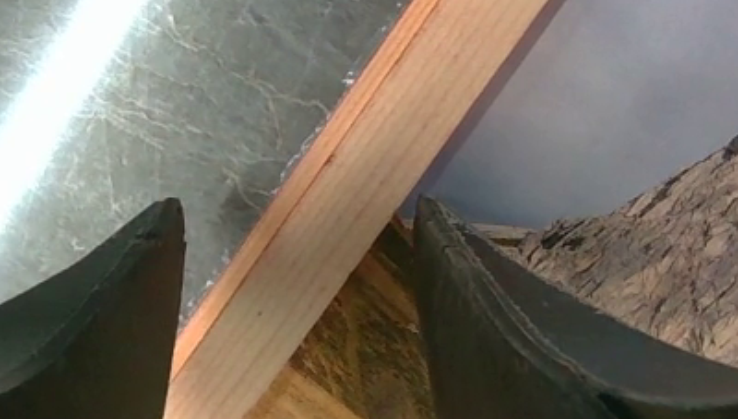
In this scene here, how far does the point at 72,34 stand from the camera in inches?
6.43

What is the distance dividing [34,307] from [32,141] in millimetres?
87

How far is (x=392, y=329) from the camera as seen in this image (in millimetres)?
160

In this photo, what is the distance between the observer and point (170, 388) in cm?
14.8

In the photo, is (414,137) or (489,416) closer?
(489,416)

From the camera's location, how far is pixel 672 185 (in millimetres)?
155

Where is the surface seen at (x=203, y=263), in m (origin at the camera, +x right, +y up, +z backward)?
(-0.035, -0.011, -0.169)

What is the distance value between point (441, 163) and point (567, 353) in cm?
8.1

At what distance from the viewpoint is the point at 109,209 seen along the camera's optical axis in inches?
6.65

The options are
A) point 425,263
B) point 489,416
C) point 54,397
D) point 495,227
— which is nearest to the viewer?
point 54,397

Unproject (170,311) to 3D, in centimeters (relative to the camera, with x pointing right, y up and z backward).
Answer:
(-3.4, -1.7, -13.4)

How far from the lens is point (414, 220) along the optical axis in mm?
157

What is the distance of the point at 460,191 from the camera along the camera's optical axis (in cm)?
15.9

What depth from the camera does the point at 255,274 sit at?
0.471 feet

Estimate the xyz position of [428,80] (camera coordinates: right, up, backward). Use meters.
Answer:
(0.010, 0.023, -0.138)

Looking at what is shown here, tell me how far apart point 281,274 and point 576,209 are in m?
0.058

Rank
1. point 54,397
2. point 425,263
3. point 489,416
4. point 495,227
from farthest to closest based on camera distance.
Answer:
point 495,227, point 425,263, point 489,416, point 54,397

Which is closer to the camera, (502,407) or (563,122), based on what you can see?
(502,407)

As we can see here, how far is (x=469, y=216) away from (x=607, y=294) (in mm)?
29

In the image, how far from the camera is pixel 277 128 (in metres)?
0.164

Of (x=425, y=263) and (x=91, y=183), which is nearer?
(x=425, y=263)

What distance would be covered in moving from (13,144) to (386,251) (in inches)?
3.32

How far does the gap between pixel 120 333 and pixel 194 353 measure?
0.165 feet
